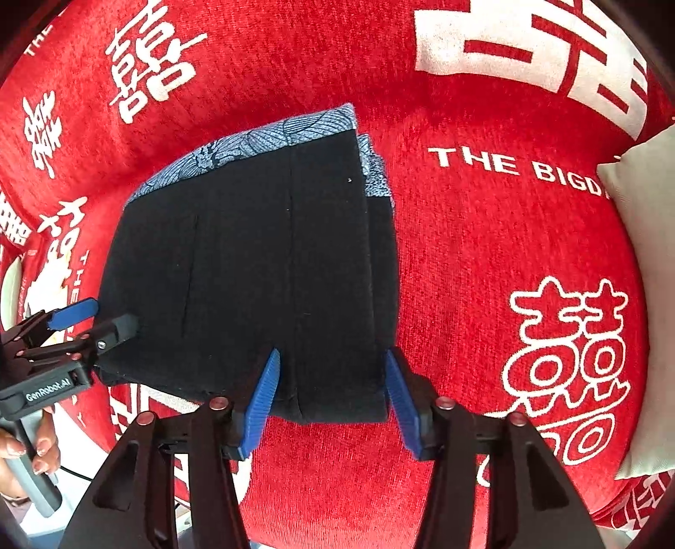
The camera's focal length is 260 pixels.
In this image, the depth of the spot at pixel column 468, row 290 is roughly 171 millimetres.
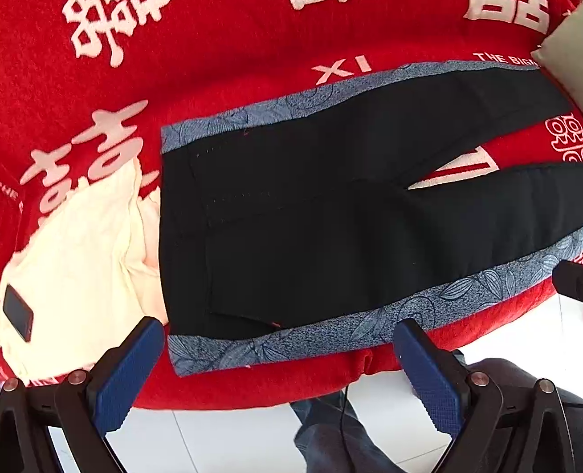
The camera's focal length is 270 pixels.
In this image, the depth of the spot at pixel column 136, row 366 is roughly 81 millimetres.
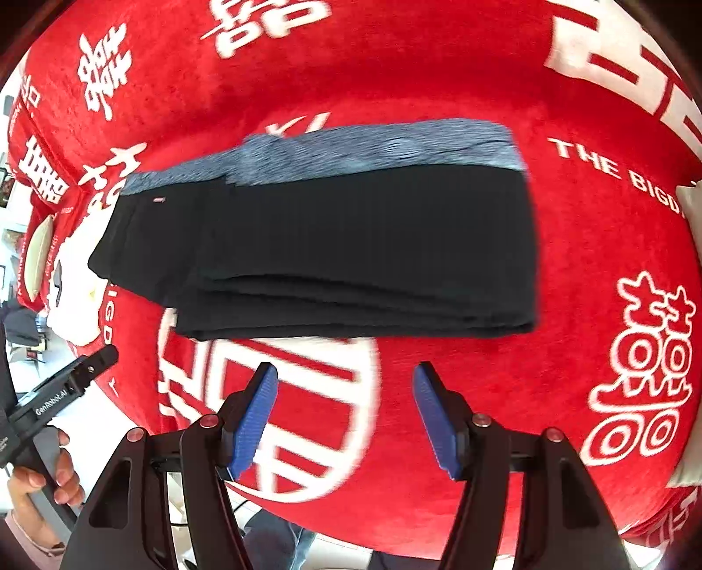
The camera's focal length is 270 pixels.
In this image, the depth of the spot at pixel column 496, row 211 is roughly 146 millimetres.
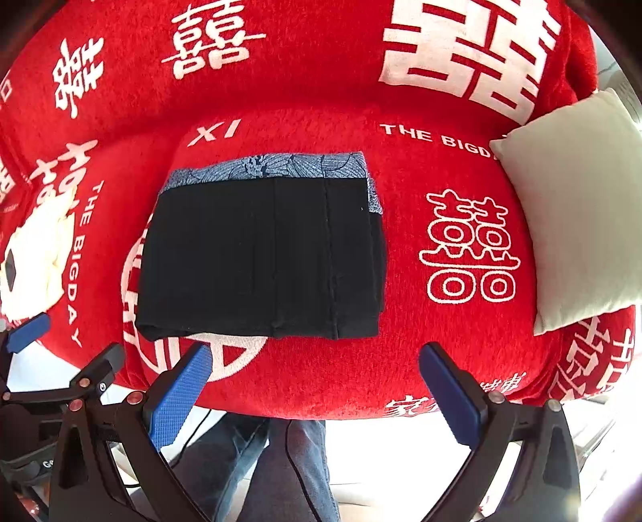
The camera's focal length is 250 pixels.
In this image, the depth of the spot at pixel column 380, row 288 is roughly 240 millimetres.
